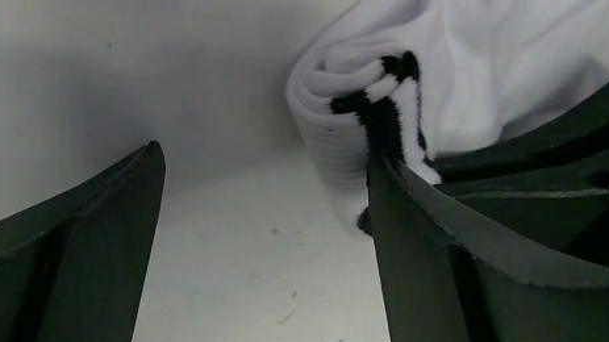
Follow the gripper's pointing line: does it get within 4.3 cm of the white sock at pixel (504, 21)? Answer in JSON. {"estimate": false}
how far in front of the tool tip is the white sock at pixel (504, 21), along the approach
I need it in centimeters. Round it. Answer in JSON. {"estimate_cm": 6}
